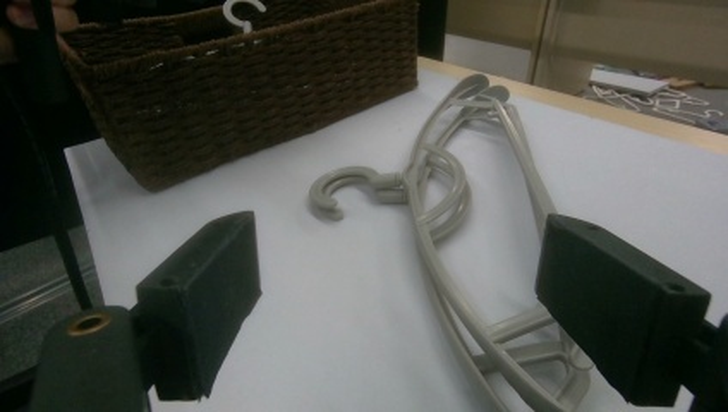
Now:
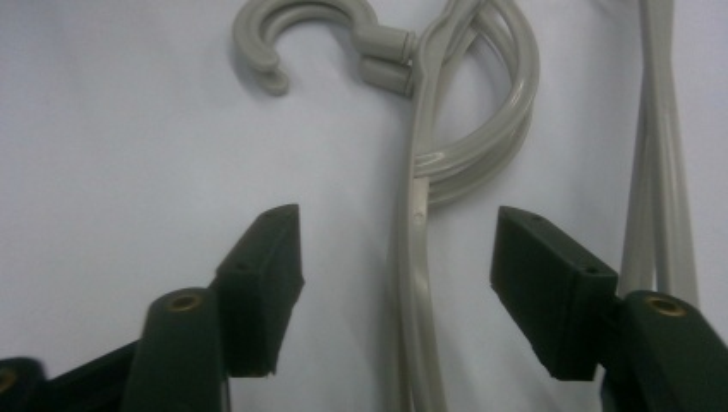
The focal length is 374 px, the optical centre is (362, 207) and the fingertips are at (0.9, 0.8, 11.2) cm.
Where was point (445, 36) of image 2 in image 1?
[415, 170]
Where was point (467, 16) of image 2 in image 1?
[423, 161]
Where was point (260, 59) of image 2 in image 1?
[326, 202]
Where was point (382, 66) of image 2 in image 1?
[387, 192]
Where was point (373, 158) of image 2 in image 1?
[397, 233]
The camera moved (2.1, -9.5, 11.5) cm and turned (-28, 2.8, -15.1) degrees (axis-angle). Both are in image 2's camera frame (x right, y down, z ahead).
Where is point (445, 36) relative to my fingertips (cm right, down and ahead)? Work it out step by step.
Match in image 1: (415, 170)
Lens distortion: small
With the camera's turn undone = (415, 170) rotated by (28, -2.8, 15.1) degrees = (441, -21)
Shift in y = -21 - 36 = -57 px
Pixels from centre = -21 - 207 = -228 px
Depth = (focal length * move down - pixels from centre * move ahead) / shift = (374 * (-9.5) - (-228) * 11.5) / (-57) = (-3553 - (-2622)) / (-57) = -931 / (-57) = 16.3 cm
Right of the camera = (x - centre x) * depth / focal length = (445 - 362) * 16.3 / 374 = 3.6 cm
Down from the camera = (y - centre y) * depth / focal length = (36 - 207) * 16.3 / 374 = -7.5 cm
From the fingertips = (right, down, depth) - fingertips = (3.6, -7.5, 16.3) - (0.9, 0.8, 11.2) = (2.7, -8.3, 5.1) cm
Between the fingers? no
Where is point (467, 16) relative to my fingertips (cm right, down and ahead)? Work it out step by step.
Match in image 1: (423, 161)
Lens distortion: small
With the camera's turn undone = (423, 161) rotated by (28, -2.8, 15.1) degrees = (453, -30)
Shift in y = -30 - 16 = -46 px
Pixels from centre = -30 - 207 = -237 px
Depth = (focal length * move down - pixels from centre * move ahead) / shift = (374 * (-9.5) - (-237) * 11.5) / (-46) = (-3553 - (-2725.5)) / (-46) = -827.5 / (-46) = 18.0 cm
Right of the camera ≈ 5.2 cm
Down from the camera ≈ -9.3 cm
From the fingertips = (right, down, depth) - fingertips = (5.2, -9.3, 18.0) - (0.9, 0.8, 11.2) = (4.3, -10.1, 6.8) cm
Between the fingers? no
